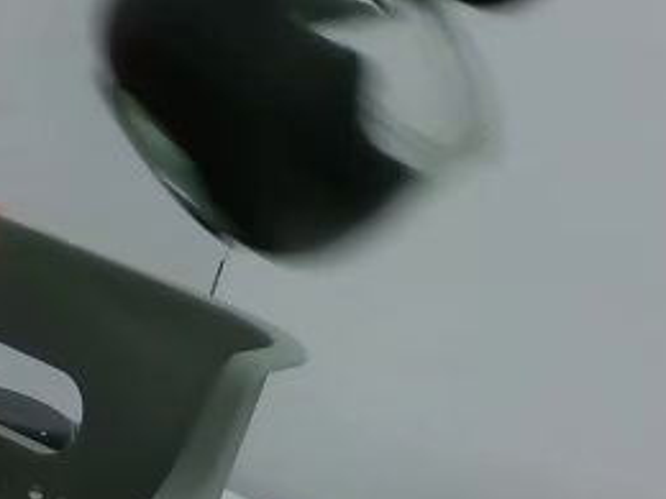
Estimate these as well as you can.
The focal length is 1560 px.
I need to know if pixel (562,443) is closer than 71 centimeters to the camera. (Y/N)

N

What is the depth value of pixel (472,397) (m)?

~0.941 meters

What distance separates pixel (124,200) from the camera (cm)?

~85.8 centimeters

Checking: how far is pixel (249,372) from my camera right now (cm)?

~36.7 centimeters

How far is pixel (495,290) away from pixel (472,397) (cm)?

~6.5 centimeters

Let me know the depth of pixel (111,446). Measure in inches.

~17.7 inches

